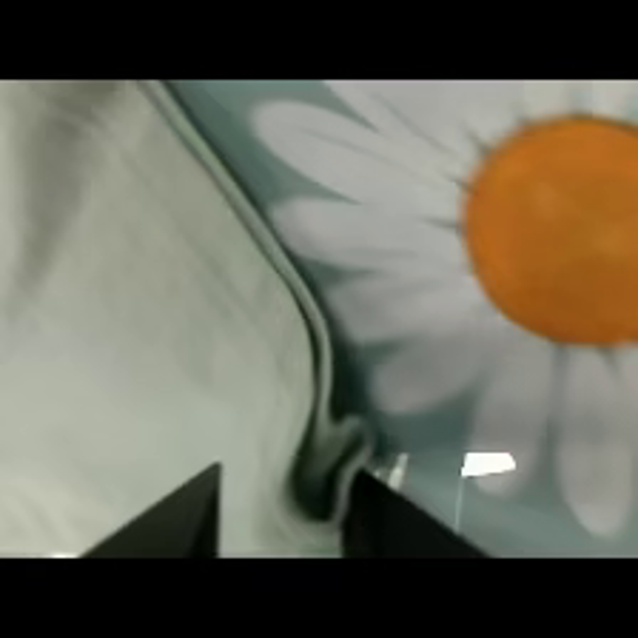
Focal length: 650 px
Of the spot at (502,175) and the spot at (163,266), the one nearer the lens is the spot at (502,175).
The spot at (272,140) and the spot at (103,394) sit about 0.11 metres from each other.
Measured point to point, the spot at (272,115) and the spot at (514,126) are 0.04 metres apart.
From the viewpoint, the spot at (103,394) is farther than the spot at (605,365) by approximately 0.09 metres.
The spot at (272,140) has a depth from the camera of 0.12 metres.
